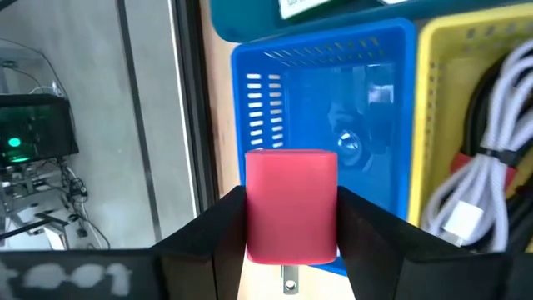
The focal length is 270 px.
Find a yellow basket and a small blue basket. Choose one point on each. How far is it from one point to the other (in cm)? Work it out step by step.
Yellow basket: at (467, 38), depth: about 13.4 cm
Small blue basket: at (325, 82), depth: about 21.2 cm
Offset across the image: about 5.6 cm
Depth offset = 21.2 - 13.4 = 7.8 cm
Straight-line distance = sqrt(offset across the image^2 + depth offset^2) = sqrt(5.6^2 + 7.8^2) = 9.6 cm
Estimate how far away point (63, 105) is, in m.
2.36
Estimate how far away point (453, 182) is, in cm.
13.9
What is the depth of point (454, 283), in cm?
4.5
